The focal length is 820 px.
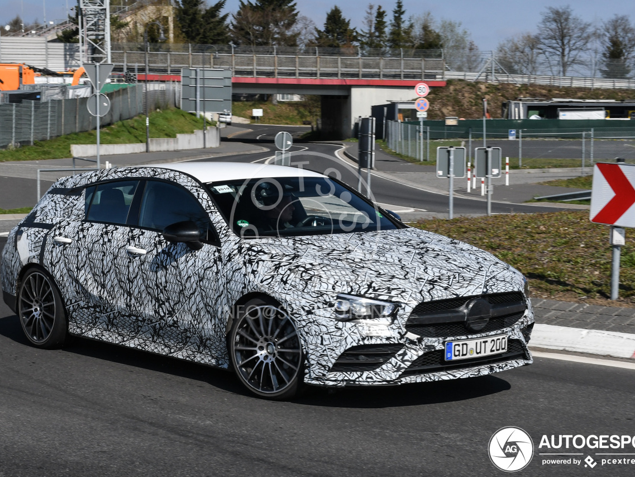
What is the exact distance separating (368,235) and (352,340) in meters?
1.30

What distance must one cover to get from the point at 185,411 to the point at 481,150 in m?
14.4

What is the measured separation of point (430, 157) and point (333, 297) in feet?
137

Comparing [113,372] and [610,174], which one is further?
[610,174]

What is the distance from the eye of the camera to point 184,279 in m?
6.01

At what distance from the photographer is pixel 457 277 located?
17.6 ft

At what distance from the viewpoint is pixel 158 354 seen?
6.28m

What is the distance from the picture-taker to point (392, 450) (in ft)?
15.0

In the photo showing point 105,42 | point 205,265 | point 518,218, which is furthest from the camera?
point 105,42

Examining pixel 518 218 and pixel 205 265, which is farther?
pixel 518 218

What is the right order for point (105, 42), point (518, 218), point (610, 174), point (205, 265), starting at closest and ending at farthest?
point (205, 265) < point (610, 174) < point (518, 218) < point (105, 42)

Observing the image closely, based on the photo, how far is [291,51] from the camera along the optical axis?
7347cm

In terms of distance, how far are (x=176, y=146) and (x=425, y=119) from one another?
20.4 meters

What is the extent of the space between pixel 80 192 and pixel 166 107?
2178 inches

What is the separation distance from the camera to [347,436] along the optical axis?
4.84 metres

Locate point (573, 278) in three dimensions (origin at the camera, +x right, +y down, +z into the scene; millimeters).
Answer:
(2925, 453, 9436)

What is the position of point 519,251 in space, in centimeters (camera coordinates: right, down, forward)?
(265, 18, 1084)

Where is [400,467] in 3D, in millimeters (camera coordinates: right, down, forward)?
(435, 1195, 4312)

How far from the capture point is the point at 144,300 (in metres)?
6.28

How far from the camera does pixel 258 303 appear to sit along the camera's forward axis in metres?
5.47

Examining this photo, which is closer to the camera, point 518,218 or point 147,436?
point 147,436

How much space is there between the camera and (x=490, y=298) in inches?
213

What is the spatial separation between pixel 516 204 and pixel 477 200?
2259 mm
